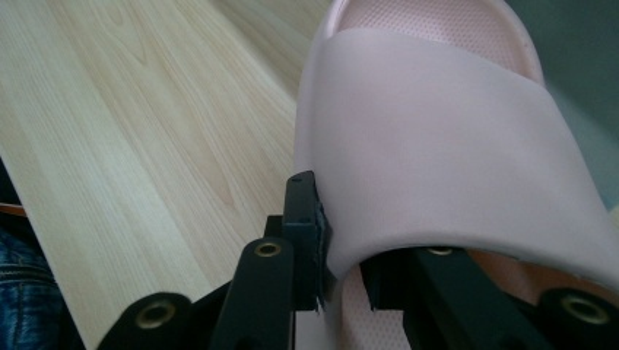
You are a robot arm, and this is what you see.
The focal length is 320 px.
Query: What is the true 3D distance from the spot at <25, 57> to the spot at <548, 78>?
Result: About 42.2 centimeters
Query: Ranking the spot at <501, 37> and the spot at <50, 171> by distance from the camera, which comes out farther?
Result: The spot at <50, 171>
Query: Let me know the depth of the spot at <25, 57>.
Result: About 26.3 centimeters
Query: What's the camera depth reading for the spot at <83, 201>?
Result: About 22.4 centimeters
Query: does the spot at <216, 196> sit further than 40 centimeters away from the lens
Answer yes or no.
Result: No
